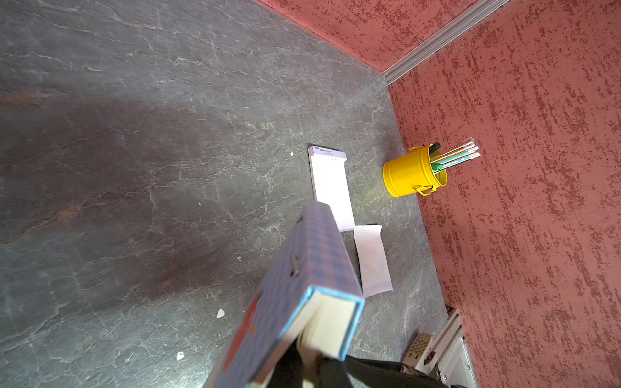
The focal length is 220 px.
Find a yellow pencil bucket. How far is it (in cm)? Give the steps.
Position in the image: (408, 174)
Edges: (387, 189), (431, 165)
Apparent size = √((431 − 387)² + (189 − 165)²) = 50 px
True size ≈ 11.2 cm
Depth = focal length × true size ÷ apparent size = 220 × 11.2 ÷ 50 = 49.3 cm
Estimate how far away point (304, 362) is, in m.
0.064
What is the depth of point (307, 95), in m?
0.441
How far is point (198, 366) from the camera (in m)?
0.225
